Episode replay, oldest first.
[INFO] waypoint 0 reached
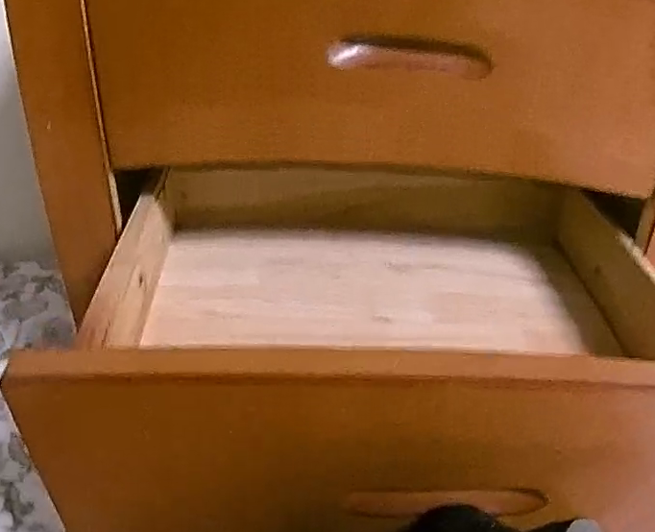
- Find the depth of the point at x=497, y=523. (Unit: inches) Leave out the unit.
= 9.7
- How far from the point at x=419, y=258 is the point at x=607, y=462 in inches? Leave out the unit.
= 10.2
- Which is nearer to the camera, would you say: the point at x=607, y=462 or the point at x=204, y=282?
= point at x=607, y=462
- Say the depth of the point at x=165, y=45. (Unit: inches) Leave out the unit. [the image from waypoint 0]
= 13.0
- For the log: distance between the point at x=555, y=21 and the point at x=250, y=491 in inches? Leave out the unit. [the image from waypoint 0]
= 12.9
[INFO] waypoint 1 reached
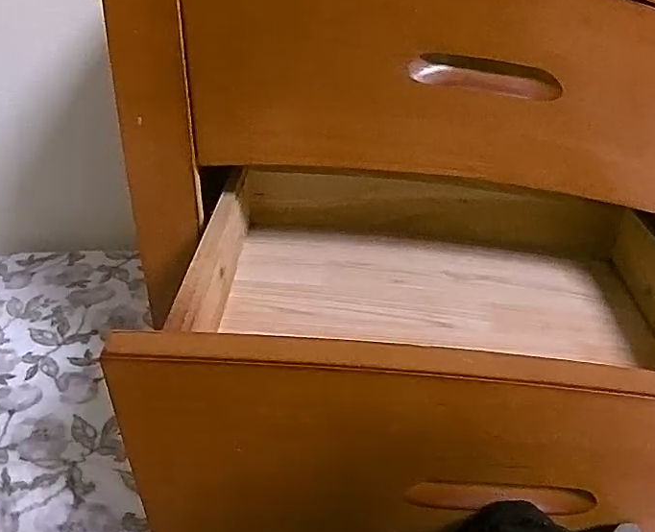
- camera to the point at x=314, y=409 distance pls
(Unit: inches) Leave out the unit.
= 9.4
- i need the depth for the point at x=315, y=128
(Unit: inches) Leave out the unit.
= 15.1
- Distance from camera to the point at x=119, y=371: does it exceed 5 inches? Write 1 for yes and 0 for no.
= 1
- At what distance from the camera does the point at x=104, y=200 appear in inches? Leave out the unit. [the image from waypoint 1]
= 32.6
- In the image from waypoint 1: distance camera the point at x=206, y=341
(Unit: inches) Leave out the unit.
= 9.2
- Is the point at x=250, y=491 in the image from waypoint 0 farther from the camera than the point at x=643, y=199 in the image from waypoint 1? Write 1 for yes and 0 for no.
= 0
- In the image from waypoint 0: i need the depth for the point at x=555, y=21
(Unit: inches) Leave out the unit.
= 13.0
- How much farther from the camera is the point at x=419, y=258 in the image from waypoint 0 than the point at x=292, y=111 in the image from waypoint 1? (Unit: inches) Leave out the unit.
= 3.9
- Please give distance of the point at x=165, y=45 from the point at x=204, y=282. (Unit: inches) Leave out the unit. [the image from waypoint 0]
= 7.1
